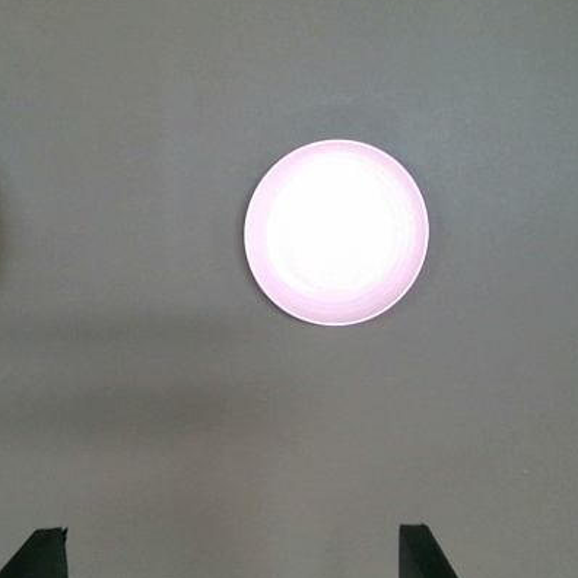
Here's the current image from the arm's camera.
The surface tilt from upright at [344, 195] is 90°.
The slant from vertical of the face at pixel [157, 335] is 90°.
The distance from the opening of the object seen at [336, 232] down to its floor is 13 millimetres.
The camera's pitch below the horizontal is 84°.
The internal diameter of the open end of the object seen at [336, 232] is 182 millimetres.
